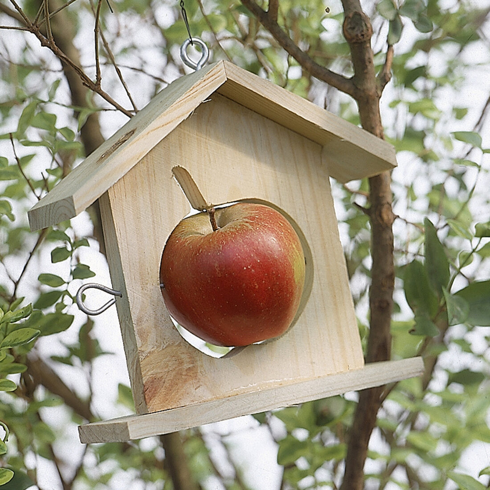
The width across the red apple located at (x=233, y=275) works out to 78mm.
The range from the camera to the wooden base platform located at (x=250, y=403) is 507mm.
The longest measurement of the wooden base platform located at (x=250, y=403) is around 175mm.
